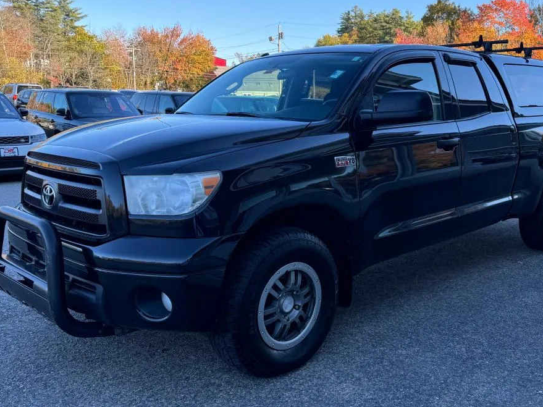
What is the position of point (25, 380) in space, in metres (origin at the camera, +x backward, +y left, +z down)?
(-3.07, 1.35, 0.98)

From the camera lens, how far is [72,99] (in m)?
12.4

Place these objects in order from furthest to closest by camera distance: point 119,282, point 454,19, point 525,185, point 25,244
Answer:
1. point 454,19
2. point 525,185
3. point 25,244
4. point 119,282

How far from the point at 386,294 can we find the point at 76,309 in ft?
8.07

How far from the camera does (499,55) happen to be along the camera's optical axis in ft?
16.0

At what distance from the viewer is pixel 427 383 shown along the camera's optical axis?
291 centimetres

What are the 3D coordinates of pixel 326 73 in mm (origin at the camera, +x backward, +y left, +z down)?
(-3633, -379, -893)

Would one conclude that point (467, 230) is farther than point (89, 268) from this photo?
Yes

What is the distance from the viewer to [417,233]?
373 centimetres

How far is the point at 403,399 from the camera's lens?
9.06ft

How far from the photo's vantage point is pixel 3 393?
2948mm

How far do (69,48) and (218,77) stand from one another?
207 ft

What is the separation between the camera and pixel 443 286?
4.47m

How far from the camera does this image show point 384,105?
10.6 feet

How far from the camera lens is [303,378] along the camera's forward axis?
3.02m

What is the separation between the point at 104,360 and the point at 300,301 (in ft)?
4.09

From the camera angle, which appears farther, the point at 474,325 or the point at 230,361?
the point at 474,325

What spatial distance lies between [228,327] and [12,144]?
8833 millimetres

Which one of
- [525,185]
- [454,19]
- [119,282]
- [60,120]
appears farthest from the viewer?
[454,19]

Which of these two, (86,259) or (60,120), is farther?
(60,120)

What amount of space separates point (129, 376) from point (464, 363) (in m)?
1.96

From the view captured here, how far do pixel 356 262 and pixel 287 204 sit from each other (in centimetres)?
75

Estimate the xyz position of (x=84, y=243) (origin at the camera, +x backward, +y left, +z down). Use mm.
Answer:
(-2808, 948, 201)
